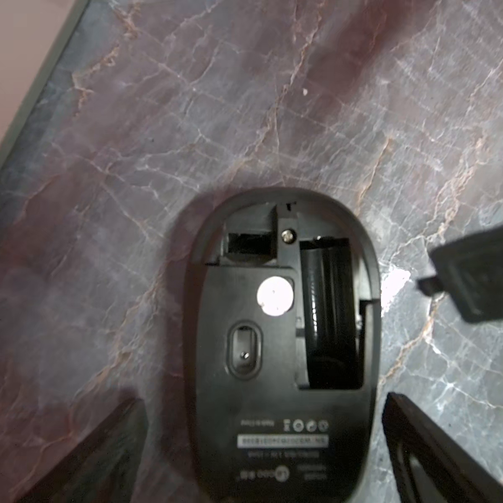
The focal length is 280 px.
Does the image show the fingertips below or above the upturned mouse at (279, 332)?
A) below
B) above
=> A
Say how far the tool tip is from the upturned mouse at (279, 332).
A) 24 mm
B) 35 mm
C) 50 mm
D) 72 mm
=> B
